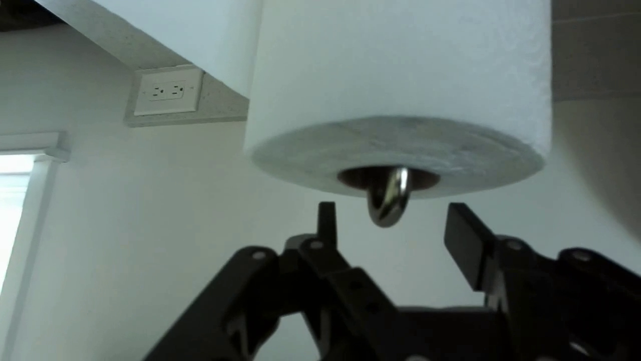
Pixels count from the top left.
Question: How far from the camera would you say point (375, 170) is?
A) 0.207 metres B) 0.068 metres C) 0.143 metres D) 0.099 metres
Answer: C)

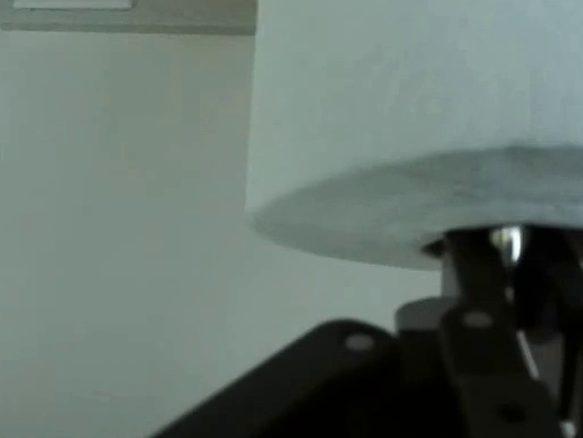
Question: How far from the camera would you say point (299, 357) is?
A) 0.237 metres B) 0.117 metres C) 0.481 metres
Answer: B)

